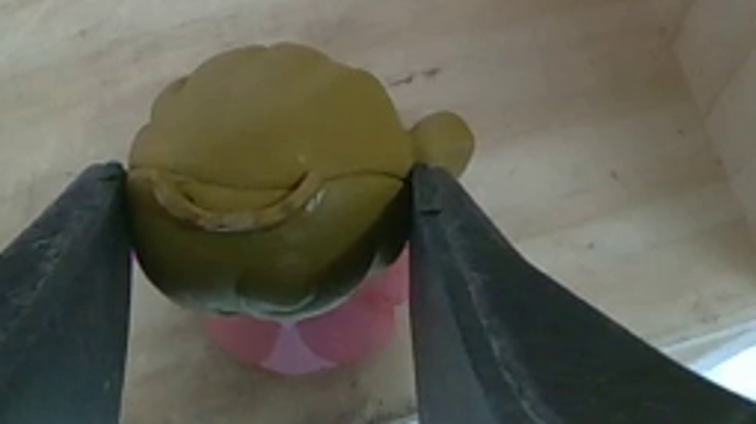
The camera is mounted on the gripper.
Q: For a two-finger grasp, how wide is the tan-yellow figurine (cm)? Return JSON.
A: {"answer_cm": 3.3}
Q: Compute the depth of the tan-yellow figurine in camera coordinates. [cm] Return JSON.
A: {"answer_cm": 12.6}
